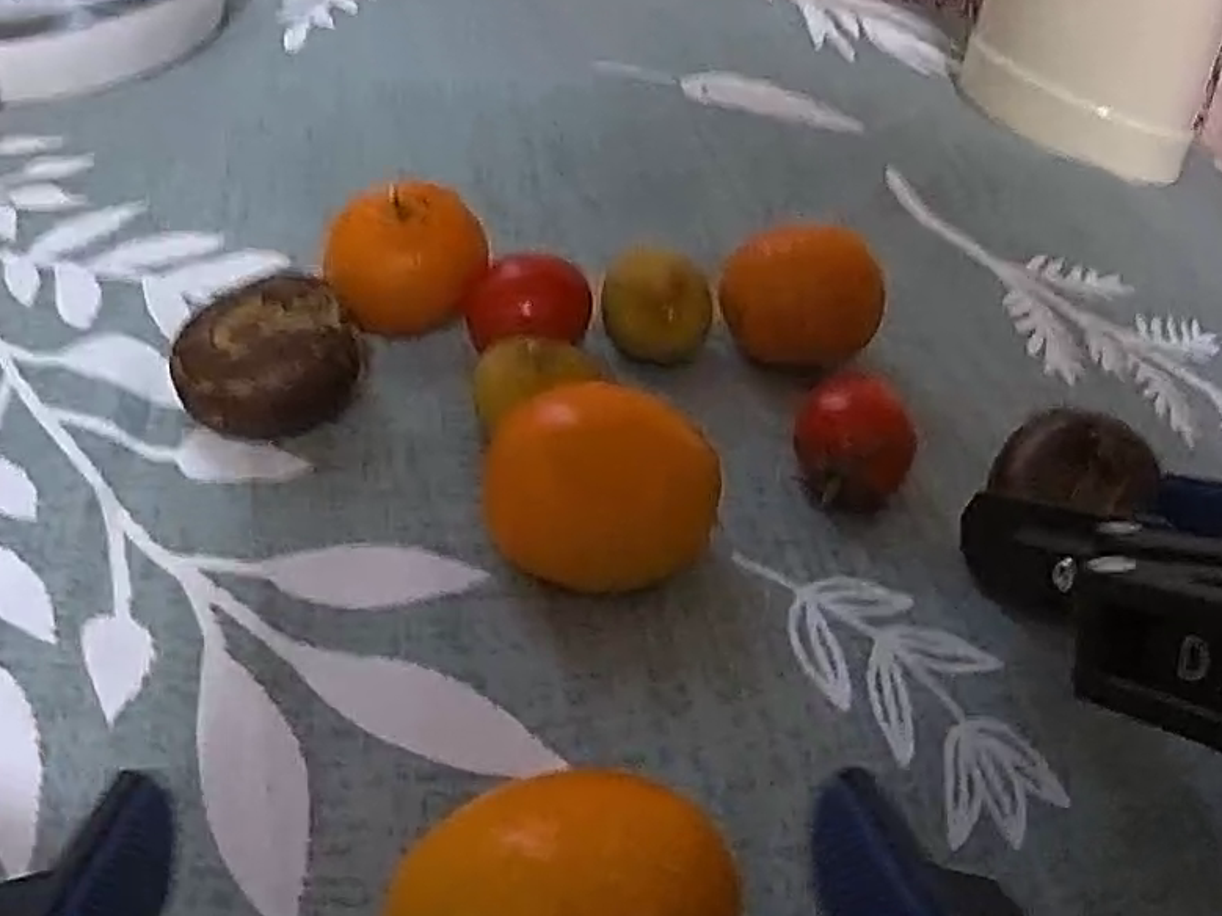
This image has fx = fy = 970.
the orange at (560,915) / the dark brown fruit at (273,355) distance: 13.1 cm
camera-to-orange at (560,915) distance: 10.1 cm
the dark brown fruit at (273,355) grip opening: 4.0 cm
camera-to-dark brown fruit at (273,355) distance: 19.2 cm
